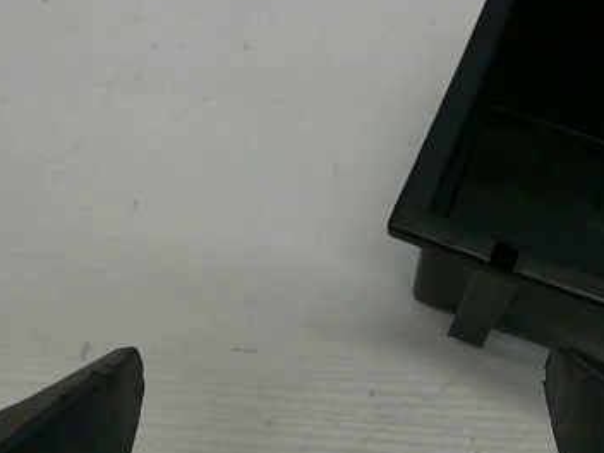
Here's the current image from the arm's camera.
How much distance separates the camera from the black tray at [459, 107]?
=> 0.209 metres
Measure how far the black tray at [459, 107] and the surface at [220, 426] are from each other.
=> 0.139 metres
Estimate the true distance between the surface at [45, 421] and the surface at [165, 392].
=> 0.152 metres
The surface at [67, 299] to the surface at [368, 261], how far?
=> 0.120 metres
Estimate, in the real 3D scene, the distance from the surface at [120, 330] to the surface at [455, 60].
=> 0.184 metres
